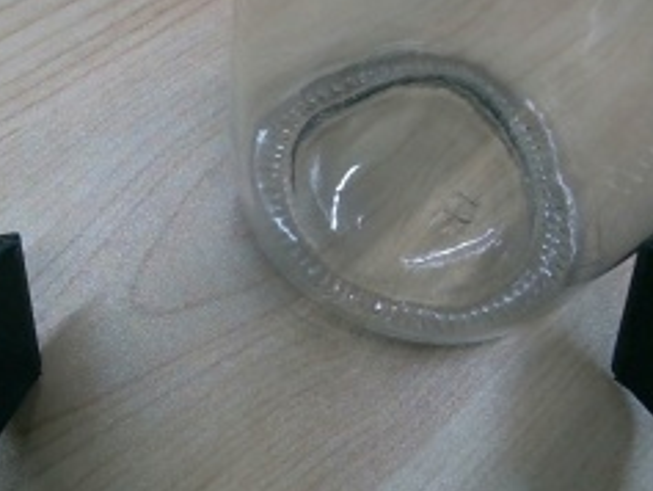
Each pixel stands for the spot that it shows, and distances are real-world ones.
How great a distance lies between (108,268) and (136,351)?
0.016 metres

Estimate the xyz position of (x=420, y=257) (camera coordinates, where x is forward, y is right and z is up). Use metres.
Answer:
(0.096, 0.014, -0.002)

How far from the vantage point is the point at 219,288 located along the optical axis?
103 mm

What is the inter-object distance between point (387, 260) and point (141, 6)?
0.081 meters

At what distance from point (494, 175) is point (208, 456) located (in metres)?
0.065

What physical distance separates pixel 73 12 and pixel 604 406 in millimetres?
129

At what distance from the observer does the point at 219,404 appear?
94 mm

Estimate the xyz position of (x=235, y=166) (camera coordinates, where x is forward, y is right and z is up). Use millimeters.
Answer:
(113, -18, 15)

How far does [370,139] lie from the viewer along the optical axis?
10.4cm

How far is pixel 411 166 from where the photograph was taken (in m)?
0.102

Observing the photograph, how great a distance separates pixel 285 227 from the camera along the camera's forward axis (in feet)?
0.353

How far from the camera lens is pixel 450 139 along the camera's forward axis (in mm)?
105

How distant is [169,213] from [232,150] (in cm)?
1.8

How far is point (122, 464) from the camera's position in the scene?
0.292 feet

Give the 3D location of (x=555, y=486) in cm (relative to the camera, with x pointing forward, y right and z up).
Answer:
(9.5, 3.5, -3.7)

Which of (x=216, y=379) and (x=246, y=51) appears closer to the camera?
(x=216, y=379)

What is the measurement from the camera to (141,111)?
0.117m

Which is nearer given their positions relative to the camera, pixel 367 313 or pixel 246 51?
pixel 367 313

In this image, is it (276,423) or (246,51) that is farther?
(246,51)

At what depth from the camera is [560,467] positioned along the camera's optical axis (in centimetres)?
9.7

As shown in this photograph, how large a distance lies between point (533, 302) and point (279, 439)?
0.050 m
